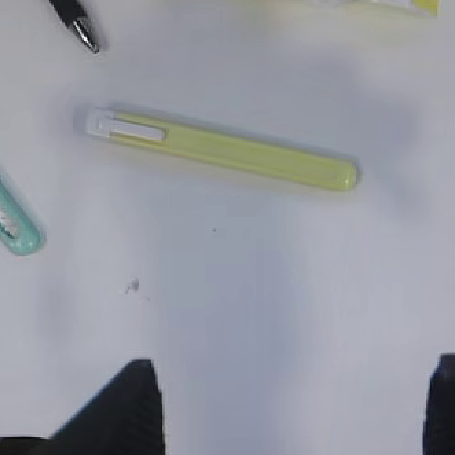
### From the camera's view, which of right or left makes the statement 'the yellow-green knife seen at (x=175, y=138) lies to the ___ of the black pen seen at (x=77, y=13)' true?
right

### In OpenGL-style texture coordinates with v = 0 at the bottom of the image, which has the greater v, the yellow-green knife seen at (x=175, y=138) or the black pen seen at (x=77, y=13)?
the black pen

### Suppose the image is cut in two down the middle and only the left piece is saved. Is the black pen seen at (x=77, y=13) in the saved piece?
yes

